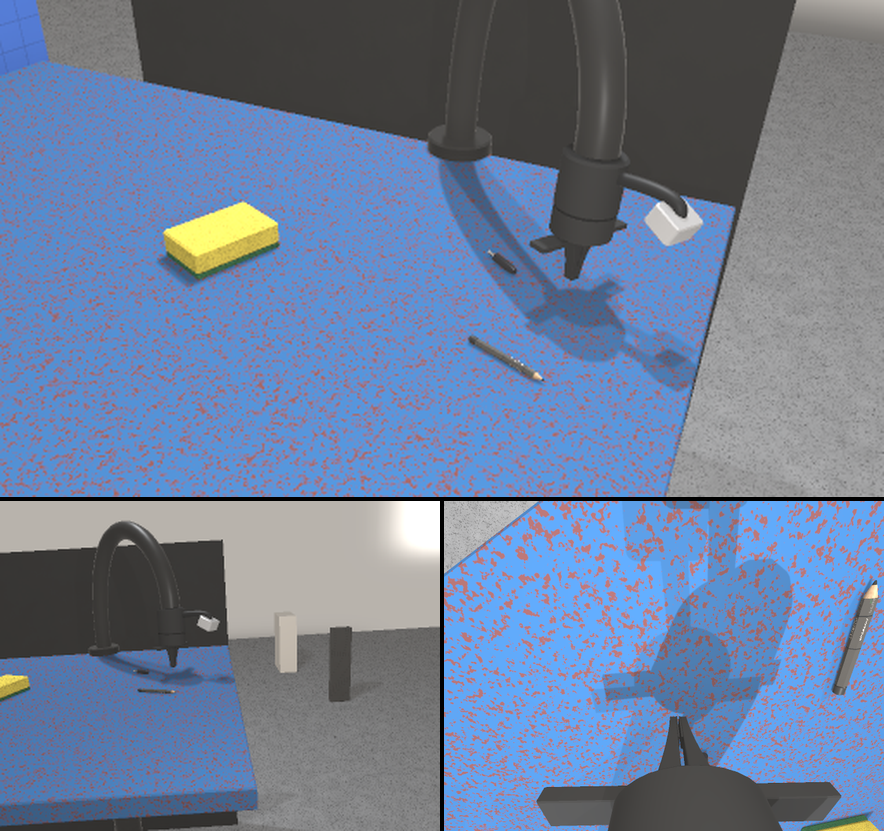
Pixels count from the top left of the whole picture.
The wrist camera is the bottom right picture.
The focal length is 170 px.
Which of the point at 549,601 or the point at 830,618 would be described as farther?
the point at 830,618

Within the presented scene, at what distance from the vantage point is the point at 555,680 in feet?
0.37

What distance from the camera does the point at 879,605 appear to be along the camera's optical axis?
114 mm

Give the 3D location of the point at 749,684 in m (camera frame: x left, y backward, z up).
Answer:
(-0.068, -0.131, -0.014)

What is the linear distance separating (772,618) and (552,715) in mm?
171

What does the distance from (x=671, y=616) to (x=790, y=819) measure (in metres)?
0.12

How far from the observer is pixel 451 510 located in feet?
2.14

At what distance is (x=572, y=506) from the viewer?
0.08 m

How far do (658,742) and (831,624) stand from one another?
160 mm

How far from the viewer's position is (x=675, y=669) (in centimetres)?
11.9

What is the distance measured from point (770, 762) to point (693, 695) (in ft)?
0.42

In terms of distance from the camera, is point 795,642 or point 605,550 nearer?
point 605,550

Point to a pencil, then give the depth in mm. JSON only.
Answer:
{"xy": [856, 638], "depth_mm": 117}

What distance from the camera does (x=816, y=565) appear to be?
0.326ft

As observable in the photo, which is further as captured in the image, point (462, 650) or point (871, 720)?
point (871, 720)

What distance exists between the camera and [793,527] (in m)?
0.09

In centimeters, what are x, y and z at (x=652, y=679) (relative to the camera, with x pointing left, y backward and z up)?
(0.8, -12.0, -1.0)

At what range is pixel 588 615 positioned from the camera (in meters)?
0.10
